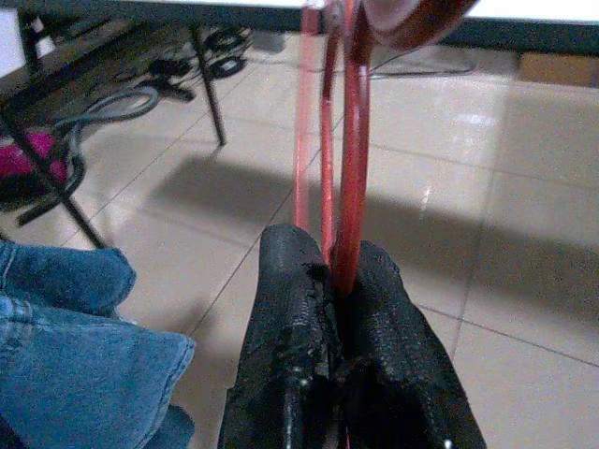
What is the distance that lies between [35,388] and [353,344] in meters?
0.267

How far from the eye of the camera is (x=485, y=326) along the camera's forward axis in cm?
80.9

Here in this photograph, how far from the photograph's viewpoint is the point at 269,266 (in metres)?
0.074

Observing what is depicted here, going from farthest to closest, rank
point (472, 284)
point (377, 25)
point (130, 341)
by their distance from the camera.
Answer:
1. point (472, 284)
2. point (130, 341)
3. point (377, 25)

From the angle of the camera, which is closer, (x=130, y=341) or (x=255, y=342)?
(x=255, y=342)

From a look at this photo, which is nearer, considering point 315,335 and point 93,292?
point 315,335

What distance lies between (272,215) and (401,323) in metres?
1.042

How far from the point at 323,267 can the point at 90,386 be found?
0.861ft

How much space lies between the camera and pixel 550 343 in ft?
2.529

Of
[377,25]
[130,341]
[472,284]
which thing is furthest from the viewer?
[472,284]

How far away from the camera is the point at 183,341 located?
0.335 metres

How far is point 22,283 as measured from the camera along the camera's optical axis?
13.11 inches

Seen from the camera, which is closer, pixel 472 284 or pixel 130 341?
pixel 130 341

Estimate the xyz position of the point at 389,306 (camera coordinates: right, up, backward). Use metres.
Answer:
(0.016, -0.015, -0.065)

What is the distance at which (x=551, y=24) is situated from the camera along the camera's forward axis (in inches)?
7.76

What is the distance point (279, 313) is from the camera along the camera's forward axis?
6.2 cm

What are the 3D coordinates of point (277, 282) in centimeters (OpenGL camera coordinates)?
(-0.3, -1.1, -6.8)

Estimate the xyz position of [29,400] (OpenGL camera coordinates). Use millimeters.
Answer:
(-168, -114, -243)

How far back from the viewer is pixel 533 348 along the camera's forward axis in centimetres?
76.8

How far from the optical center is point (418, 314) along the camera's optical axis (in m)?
0.067

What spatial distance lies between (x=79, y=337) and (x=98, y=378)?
0.032 m

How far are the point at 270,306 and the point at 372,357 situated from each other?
0.060 feet
